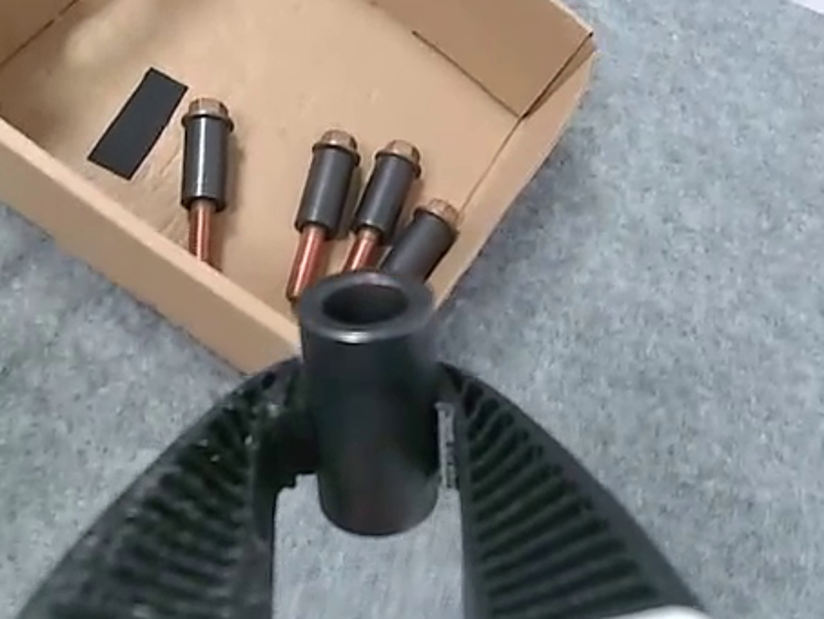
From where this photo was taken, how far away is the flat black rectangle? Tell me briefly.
Approximately 0.330 m.
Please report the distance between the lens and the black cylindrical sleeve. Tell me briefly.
About 0.120 m from the camera.
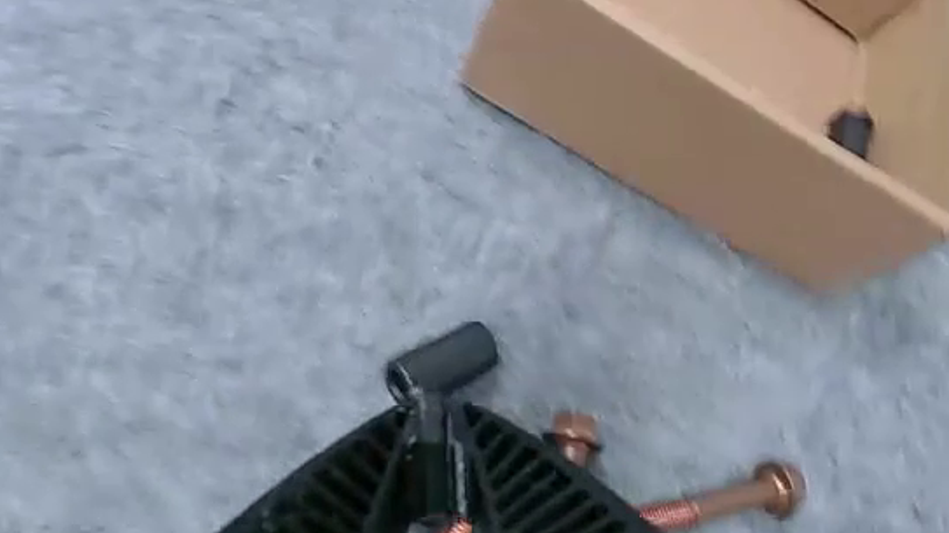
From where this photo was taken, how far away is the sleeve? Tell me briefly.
Approximately 0.248 m.
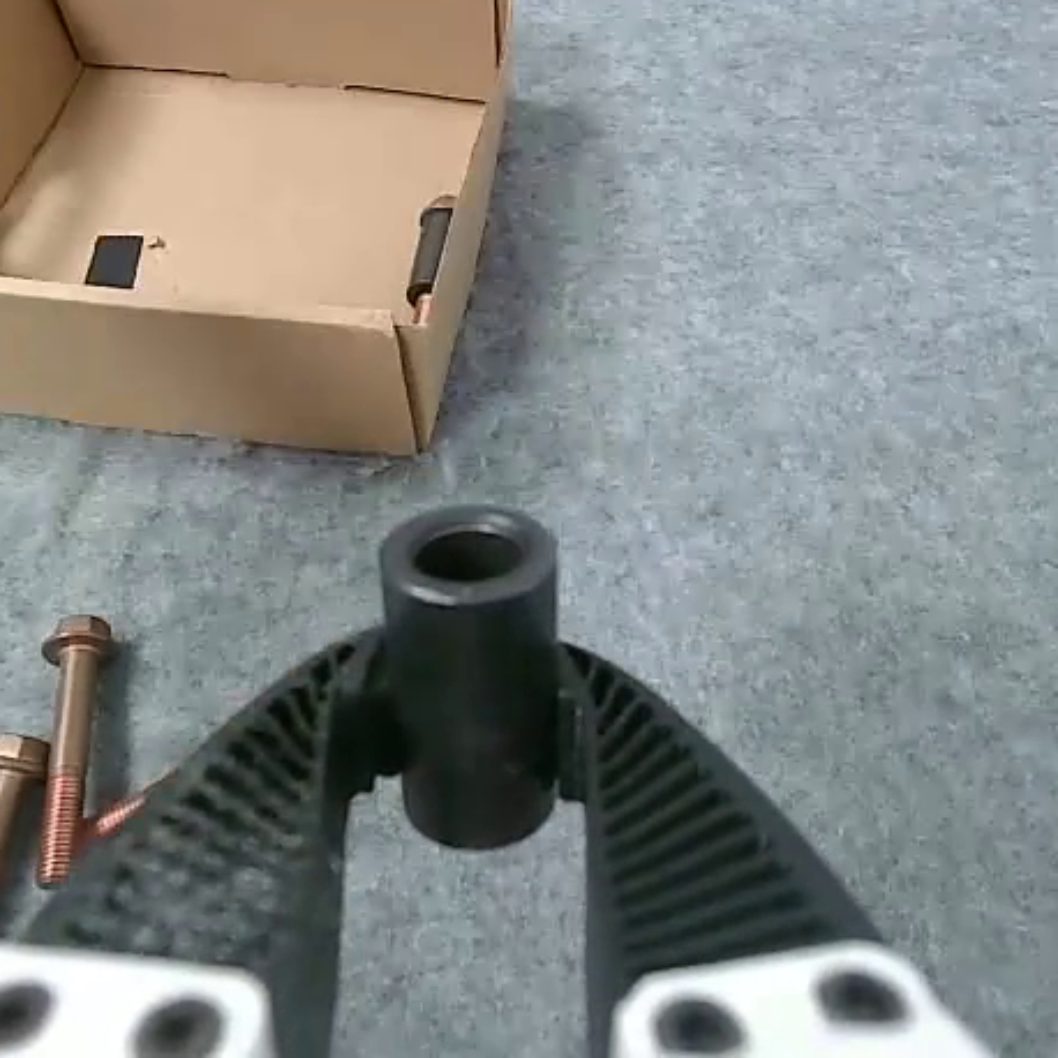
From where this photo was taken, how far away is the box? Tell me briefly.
Approximately 0.315 m.
